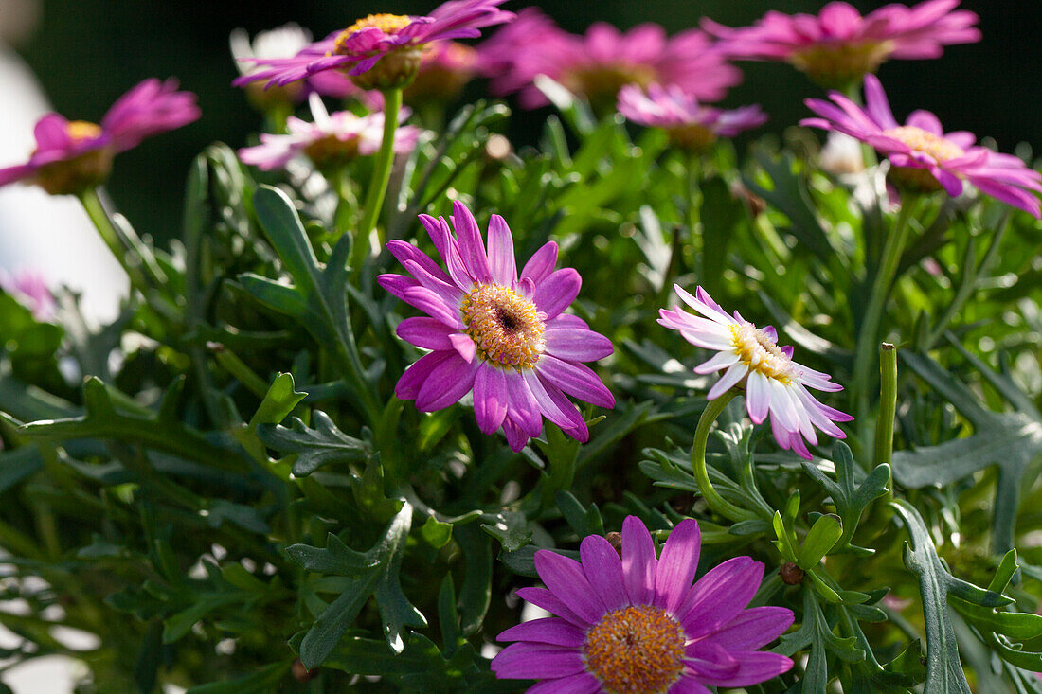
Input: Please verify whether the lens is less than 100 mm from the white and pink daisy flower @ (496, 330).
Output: No.
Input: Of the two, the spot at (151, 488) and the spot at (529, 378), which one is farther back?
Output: I think the spot at (151, 488).
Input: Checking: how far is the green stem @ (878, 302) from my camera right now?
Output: Close to 297 mm.
